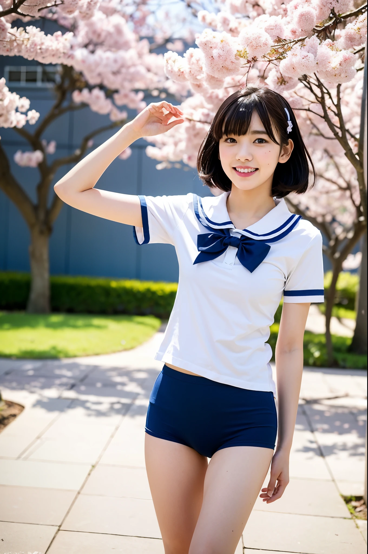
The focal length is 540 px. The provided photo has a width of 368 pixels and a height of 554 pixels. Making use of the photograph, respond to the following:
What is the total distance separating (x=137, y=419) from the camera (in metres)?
4.29

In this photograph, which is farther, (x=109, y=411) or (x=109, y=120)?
(x=109, y=120)

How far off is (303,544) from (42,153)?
25.2 feet

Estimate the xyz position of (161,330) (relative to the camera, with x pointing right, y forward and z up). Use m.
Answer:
(-0.38, 8.98, -0.91)

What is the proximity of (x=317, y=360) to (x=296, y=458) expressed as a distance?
3.16 metres

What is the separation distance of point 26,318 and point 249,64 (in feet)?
23.9

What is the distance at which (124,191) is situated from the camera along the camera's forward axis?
450 inches

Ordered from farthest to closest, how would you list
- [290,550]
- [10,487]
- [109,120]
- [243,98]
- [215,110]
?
[109,120] → [215,110] → [10,487] → [290,550] → [243,98]

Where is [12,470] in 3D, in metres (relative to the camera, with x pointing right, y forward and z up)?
(-1.02, 3.18, -1.15)

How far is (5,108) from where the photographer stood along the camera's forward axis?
323cm

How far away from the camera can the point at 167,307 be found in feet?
32.8

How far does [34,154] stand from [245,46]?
6948mm

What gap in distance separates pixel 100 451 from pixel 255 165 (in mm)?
2584

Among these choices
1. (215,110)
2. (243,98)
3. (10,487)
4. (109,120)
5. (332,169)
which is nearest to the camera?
(243,98)

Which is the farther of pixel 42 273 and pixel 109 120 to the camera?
pixel 109 120

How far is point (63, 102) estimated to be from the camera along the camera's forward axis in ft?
37.7

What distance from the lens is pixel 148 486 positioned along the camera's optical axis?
3121mm

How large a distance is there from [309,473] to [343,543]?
87 centimetres

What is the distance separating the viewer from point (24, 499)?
111 inches

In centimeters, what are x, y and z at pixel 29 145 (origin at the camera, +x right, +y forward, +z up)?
(-333, 1157, 285)

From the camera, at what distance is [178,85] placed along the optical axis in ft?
23.1

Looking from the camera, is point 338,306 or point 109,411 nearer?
point 109,411

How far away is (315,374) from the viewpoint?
20.6 feet
